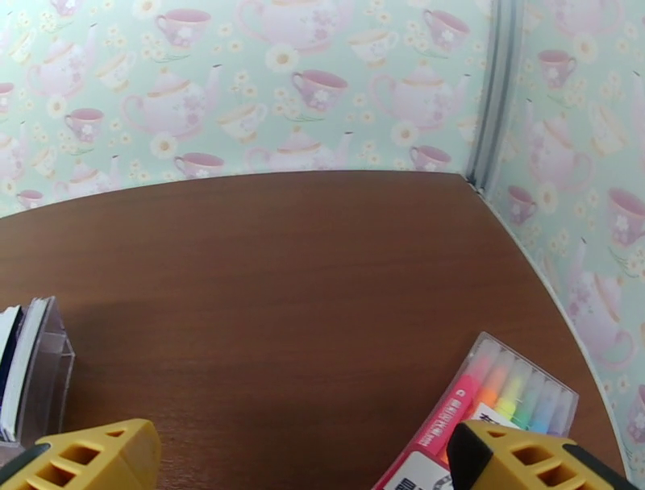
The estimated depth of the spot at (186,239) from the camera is 30.7 cm.
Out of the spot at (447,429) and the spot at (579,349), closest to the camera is the spot at (447,429).
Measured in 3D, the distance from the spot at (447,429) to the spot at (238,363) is 13.9 cm.
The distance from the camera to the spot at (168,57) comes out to 31.9 cm.
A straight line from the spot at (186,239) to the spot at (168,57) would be 23.5 cm long.
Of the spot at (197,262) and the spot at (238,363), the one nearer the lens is the spot at (238,363).
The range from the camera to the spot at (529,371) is 19.6 cm.
